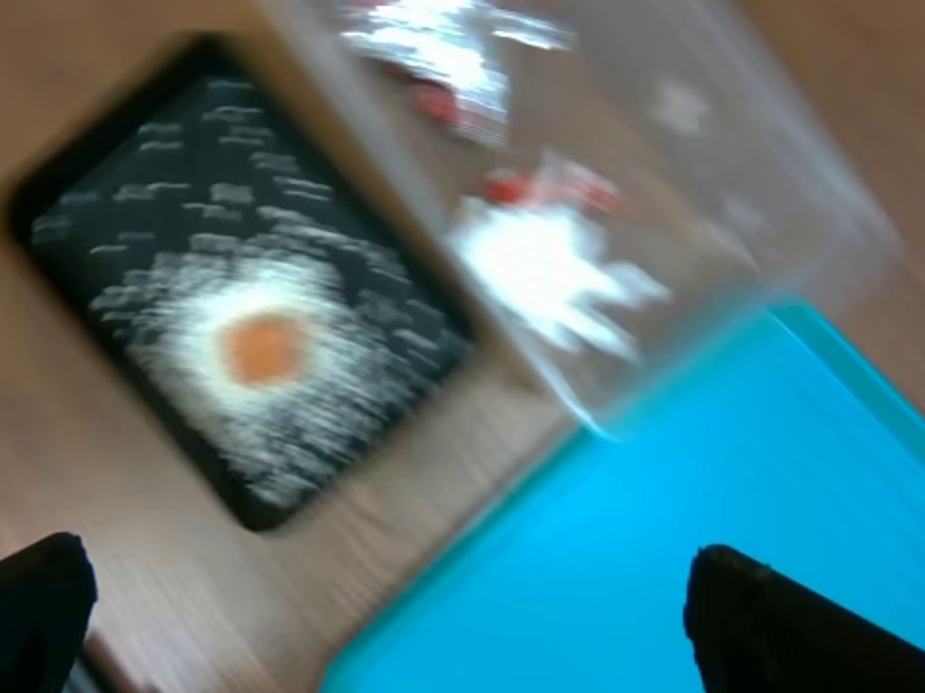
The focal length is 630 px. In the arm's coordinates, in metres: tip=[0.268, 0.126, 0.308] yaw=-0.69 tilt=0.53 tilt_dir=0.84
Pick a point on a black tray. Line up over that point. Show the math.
Black tray: at (198, 132)
Where the gripper would land: (375, 436)
Offset right in the image ≈ -0.120 m
Offset up in the image ≈ 0.198 m
Image right, in the arm's axes = (cos(yaw), sin(yaw)) = (cos(-0.69), sin(-0.69)) = (0.771, -0.637)
Image up, in the arm's axes = (-sin(yaw), cos(yaw)) = (0.637, 0.771)
Move = offset right × image right + offset up × image up = -0.120 × (0.771, -0.637) + 0.198 × (0.637, 0.771) = (0.034, 0.229) m
New position = tip + move = (0.268, 0.126) + (0.034, 0.229) = (0.302, 0.355) m
Length of the move = √(0.034² + 0.229²) = 0.232 m
Already lined up (within 0.02 m)? 0.232 ≥ 0.02, so no
